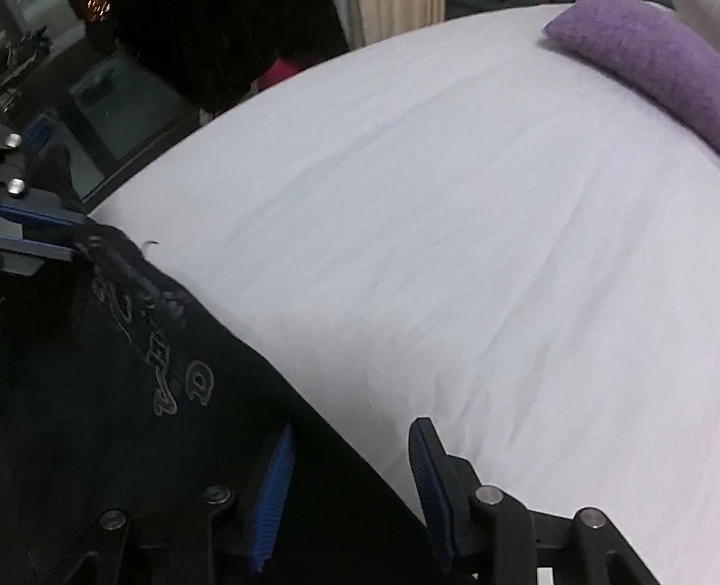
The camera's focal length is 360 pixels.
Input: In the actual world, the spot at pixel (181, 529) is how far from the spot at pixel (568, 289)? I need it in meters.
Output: Roughly 0.185 meters.
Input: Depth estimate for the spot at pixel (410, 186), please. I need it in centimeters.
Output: The depth is 20.2 centimeters.
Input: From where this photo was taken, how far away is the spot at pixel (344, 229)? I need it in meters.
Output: 0.189 meters.
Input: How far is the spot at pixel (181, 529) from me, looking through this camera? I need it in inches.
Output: Its depth is about 2.2 inches.
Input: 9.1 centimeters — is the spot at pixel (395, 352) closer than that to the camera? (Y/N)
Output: N
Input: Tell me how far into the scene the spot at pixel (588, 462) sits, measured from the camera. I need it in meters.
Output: Estimated at 0.123 meters.
